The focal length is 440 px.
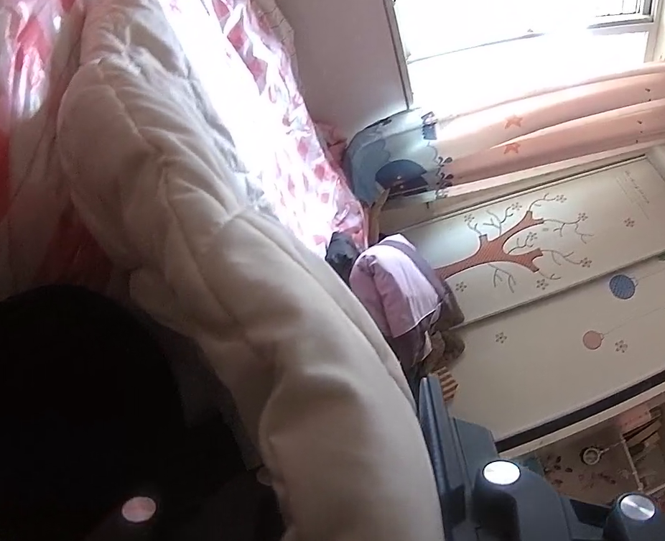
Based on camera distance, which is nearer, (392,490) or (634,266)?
(392,490)

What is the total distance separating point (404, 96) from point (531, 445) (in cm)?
154.0

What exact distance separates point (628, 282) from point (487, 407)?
96.4 centimetres

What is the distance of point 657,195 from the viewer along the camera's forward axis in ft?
6.596

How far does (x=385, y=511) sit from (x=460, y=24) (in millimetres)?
1925

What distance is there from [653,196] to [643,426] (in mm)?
1305

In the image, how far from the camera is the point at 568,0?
1.507 m

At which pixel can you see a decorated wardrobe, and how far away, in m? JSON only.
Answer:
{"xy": [595, 290], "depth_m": 1.881}

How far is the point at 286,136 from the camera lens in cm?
117.9

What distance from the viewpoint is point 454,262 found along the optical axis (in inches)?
85.34

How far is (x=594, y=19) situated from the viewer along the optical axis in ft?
5.129

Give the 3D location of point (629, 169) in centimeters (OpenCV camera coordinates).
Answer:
(173.6, -62.4, 214.5)

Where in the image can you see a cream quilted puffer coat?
[215,204]

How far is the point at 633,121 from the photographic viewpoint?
173.1cm

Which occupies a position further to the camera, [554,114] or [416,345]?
[554,114]

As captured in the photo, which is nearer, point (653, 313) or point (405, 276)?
point (405, 276)

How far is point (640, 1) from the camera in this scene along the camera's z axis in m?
1.451

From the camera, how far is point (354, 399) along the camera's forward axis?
0.078 meters

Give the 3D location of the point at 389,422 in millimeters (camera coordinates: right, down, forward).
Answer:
(10, 28, 77)
